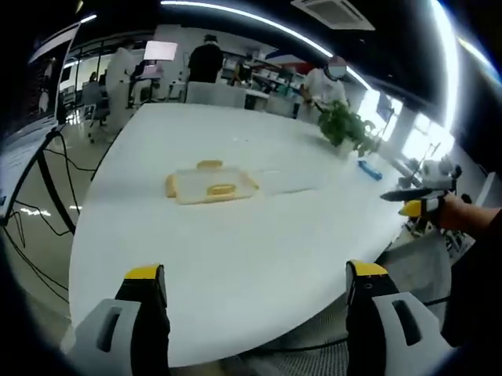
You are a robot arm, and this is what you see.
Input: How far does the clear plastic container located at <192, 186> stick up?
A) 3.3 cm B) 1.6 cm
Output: A)
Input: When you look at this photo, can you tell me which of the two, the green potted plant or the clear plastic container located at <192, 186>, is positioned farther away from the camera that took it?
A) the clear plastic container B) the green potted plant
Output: B)
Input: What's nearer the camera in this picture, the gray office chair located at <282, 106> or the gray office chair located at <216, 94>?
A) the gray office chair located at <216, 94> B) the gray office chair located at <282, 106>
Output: A)
